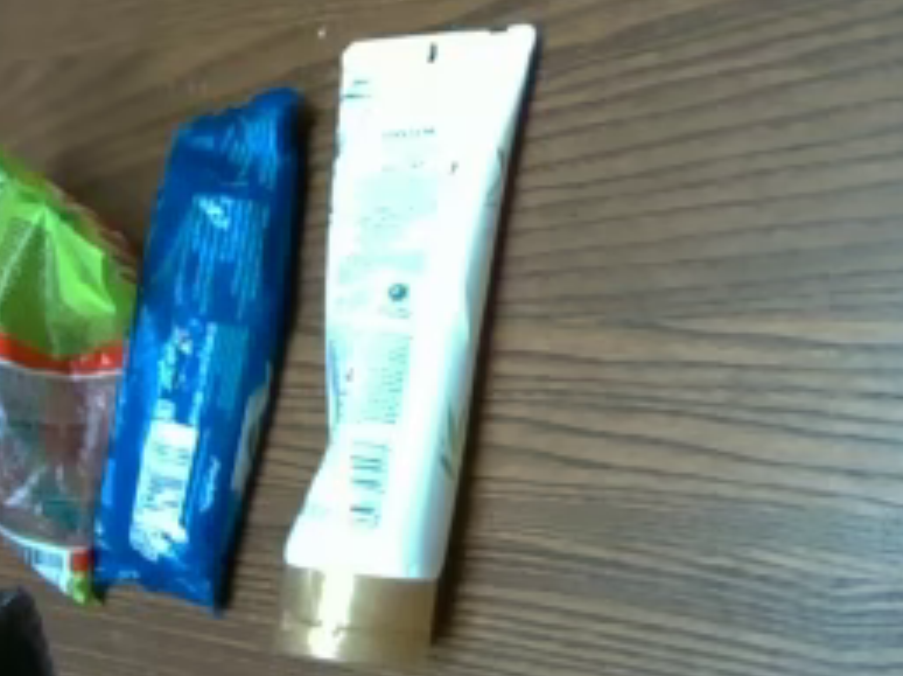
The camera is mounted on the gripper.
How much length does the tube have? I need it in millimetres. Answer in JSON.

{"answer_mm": 212}

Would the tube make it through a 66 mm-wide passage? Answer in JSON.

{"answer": true}

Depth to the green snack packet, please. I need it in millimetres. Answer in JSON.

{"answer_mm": 397}

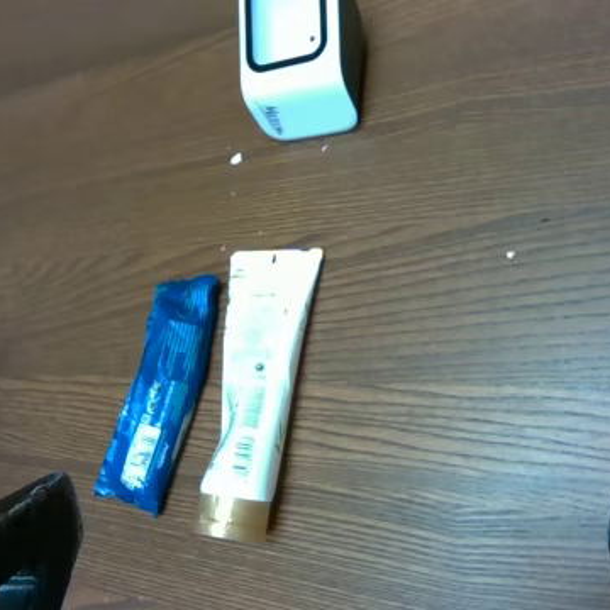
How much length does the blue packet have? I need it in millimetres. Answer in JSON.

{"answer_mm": 182}

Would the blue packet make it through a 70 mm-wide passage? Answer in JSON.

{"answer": true}

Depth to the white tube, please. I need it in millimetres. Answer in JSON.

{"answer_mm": 428}

